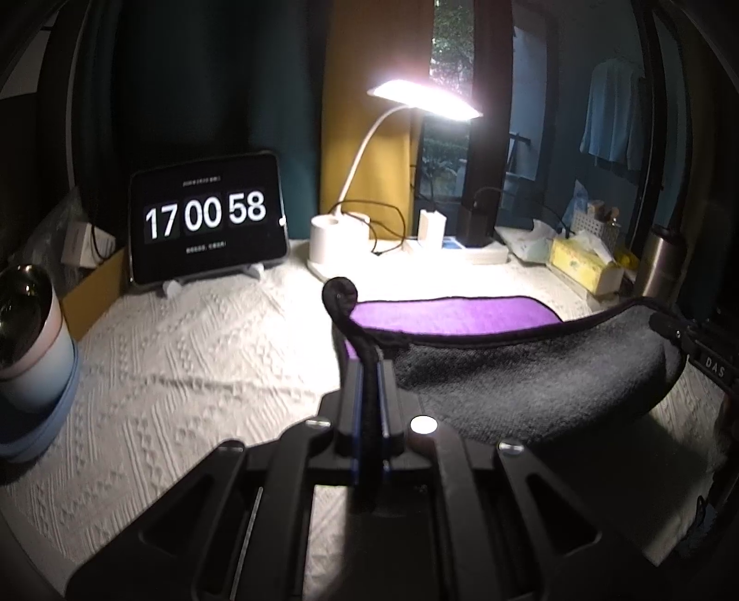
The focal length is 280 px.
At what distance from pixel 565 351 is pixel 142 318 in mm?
427

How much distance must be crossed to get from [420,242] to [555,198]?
2079mm

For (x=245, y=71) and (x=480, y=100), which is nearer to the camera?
(x=245, y=71)

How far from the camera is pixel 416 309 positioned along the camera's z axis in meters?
0.326

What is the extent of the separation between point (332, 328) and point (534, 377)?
0.663 feet

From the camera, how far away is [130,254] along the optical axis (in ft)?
0.953

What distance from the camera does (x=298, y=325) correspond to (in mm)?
291

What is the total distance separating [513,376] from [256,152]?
0.432m

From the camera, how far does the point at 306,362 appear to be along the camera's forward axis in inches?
9.75

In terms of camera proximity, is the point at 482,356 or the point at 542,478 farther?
the point at 482,356

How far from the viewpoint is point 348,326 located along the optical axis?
0.135 m

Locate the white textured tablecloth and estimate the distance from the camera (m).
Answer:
(185, 361), 0.227 m

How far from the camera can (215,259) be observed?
353 millimetres

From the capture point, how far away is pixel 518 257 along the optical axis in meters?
0.452

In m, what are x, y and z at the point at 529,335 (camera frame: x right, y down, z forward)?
(0.101, 0.023, 0.154)

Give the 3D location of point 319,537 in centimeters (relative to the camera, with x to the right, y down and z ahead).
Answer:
(-2.8, 14.0, 12.0)

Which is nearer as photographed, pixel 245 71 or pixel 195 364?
pixel 195 364

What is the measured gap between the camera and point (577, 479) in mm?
98
